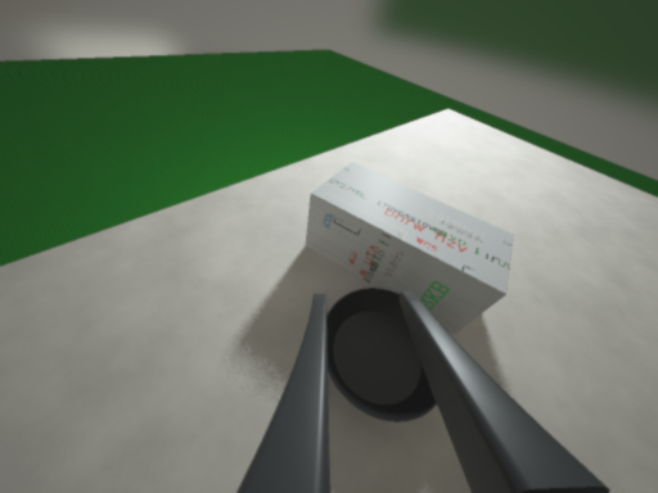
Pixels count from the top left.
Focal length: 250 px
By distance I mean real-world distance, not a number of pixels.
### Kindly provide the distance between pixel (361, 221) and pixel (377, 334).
4.3 inches

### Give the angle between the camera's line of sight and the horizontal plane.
48°

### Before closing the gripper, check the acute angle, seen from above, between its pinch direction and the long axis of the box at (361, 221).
34°

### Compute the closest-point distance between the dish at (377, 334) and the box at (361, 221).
0.4 inches

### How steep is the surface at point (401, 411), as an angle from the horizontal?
61°

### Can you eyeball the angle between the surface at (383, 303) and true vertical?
30°

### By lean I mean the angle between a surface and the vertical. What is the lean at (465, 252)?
90°

